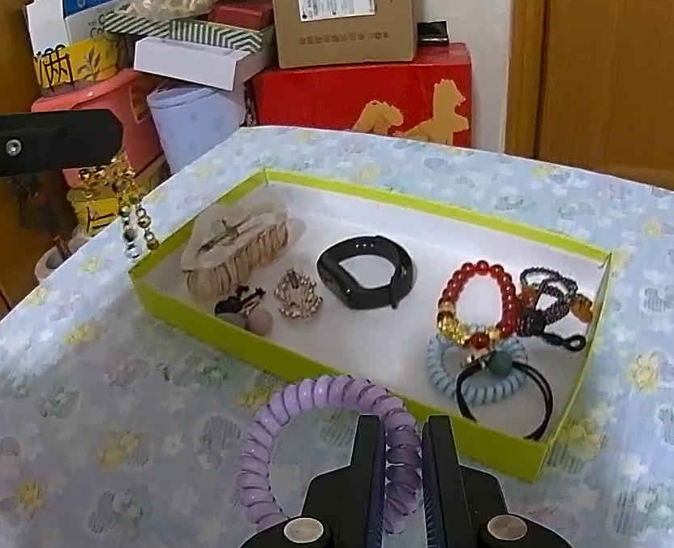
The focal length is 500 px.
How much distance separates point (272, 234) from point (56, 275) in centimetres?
21.1

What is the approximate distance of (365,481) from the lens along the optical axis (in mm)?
88

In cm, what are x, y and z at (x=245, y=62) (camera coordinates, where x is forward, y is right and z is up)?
(78.8, -16.2, 35.7)

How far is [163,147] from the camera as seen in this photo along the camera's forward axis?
0.899 m

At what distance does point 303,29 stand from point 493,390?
0.760 metres

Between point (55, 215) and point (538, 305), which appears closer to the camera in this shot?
point (538, 305)

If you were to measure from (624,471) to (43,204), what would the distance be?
1032 millimetres

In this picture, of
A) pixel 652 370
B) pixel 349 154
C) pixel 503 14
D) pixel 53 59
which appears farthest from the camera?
pixel 503 14

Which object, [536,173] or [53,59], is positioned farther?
[53,59]

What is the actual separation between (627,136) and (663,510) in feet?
3.180

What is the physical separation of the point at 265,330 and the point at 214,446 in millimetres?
80

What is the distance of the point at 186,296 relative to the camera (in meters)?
0.337

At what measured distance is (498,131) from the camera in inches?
40.06

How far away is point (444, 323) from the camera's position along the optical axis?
0.864 feet

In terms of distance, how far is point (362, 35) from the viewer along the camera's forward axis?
797 mm

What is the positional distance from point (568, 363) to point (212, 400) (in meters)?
0.197

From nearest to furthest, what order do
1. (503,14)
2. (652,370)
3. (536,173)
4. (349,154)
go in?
1. (652,370)
2. (536,173)
3. (349,154)
4. (503,14)

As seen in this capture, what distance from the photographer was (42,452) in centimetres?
24.7

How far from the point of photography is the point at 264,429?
0.129 m

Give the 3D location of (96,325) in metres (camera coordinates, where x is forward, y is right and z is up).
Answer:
(0.331, -0.175, -0.034)

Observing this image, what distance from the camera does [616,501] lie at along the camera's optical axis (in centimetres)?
18.4

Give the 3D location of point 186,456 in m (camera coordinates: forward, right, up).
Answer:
(0.238, -0.080, -0.092)

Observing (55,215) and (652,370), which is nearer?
(652,370)
